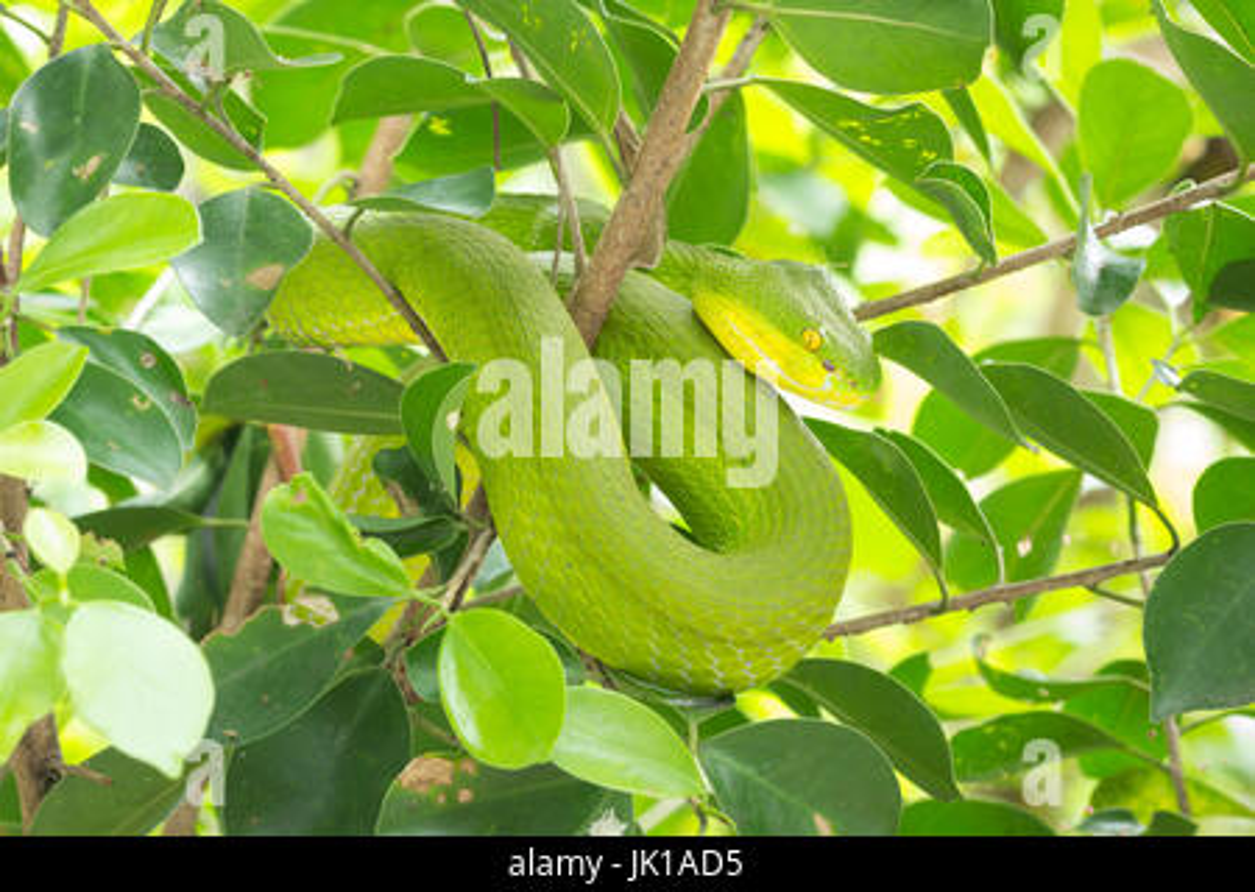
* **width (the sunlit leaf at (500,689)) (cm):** 3.2
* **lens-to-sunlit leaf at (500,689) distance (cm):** 52.4
